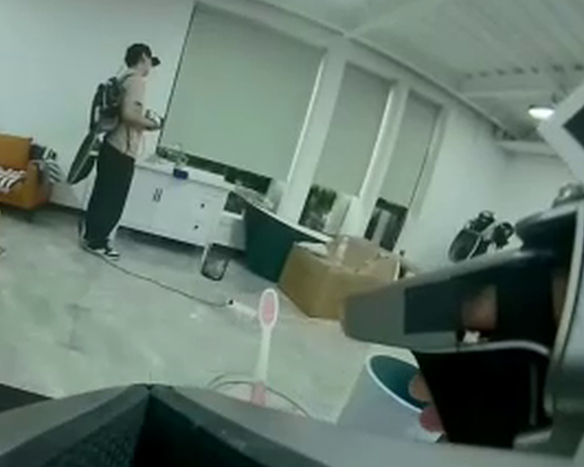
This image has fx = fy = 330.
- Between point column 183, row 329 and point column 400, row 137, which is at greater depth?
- Point column 400, row 137.
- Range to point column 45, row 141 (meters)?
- 2.55 m.
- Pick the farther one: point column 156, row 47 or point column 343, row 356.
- Point column 156, row 47.
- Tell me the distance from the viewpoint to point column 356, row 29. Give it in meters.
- 3.29 m.
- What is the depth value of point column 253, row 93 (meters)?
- 3.47 m.
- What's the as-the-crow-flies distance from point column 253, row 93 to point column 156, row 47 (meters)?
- 1.13 m.
